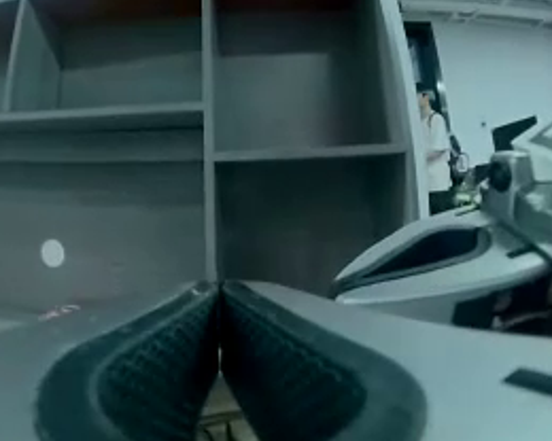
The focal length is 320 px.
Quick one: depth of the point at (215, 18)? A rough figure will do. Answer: Around 42 cm.
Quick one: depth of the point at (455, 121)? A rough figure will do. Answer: Around 327 cm.
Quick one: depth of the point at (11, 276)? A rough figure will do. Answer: Around 50 cm.
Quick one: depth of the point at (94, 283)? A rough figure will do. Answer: Around 51 cm.
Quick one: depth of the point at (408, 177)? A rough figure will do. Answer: Around 41 cm.
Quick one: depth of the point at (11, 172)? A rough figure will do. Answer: Around 48 cm.
